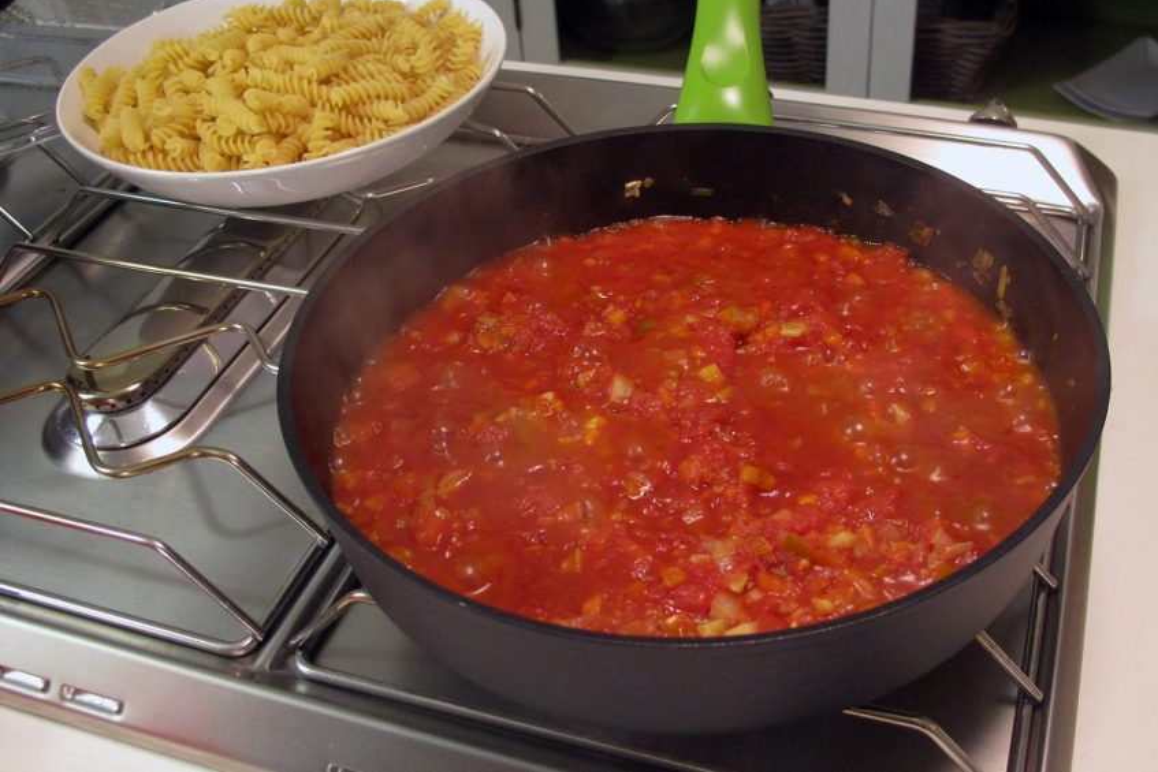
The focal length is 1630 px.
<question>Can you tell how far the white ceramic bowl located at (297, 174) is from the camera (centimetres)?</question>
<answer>71.2 cm.</answer>
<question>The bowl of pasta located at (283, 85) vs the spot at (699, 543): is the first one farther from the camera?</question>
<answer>Yes.</answer>
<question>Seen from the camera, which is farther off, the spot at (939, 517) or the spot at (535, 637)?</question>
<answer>The spot at (939, 517).</answer>
